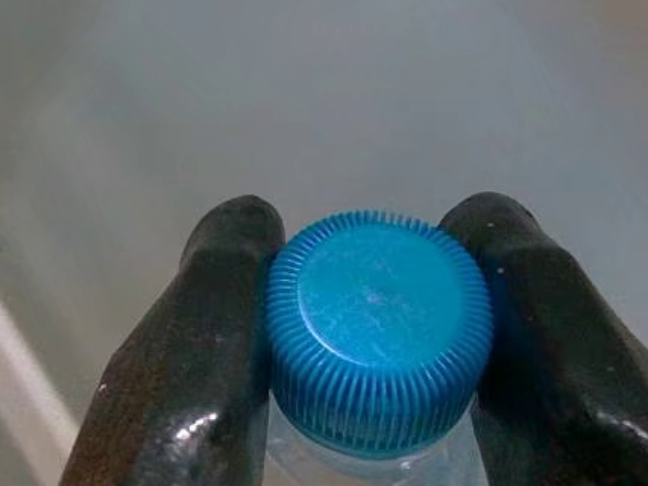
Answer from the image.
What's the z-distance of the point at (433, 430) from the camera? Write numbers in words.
Seventy-four millimetres

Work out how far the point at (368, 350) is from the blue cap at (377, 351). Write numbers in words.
One millimetre

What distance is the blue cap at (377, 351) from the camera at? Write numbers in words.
Seventy-one millimetres

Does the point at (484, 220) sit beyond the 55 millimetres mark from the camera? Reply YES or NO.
YES

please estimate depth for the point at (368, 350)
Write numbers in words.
Seventy-one millimetres

